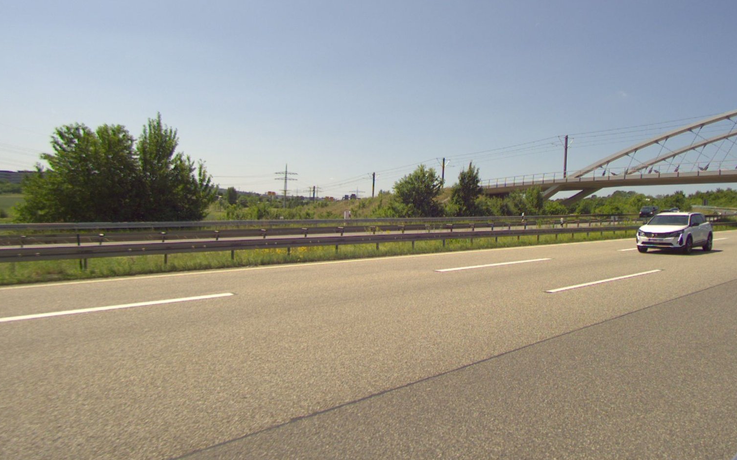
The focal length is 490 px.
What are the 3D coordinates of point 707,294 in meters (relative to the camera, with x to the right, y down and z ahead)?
(6.30, 1.14, 9.12)

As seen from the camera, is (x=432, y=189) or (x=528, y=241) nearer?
(x=528, y=241)

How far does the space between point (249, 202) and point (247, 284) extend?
29.8 m

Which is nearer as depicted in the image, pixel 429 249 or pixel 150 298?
pixel 150 298

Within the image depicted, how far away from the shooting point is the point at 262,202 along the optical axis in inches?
1440

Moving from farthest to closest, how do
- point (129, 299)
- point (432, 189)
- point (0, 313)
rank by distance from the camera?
point (432, 189), point (129, 299), point (0, 313)

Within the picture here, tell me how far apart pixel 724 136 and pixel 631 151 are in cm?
1189

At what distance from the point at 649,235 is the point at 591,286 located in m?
11.6

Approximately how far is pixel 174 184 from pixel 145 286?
2393 cm

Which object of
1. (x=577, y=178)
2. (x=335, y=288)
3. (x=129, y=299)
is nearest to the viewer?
(x=129, y=299)

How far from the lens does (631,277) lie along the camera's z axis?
11.4m

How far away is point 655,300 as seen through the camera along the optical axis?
839 cm

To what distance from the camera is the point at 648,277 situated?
1149cm

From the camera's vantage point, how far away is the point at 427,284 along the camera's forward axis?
1039 centimetres

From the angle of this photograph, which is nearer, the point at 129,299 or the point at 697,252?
the point at 129,299

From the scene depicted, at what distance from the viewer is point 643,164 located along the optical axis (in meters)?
73.4

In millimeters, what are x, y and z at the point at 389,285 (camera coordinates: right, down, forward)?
(438, 1117, 10335)

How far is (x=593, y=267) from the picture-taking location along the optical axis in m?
13.6

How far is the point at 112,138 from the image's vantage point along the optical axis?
1138 inches

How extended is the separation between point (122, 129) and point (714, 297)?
31907 mm

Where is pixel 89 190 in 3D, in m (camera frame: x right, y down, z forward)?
(-16.32, -2.25, 28.29)

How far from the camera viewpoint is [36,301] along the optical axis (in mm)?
8613

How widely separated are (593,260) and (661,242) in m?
5.35
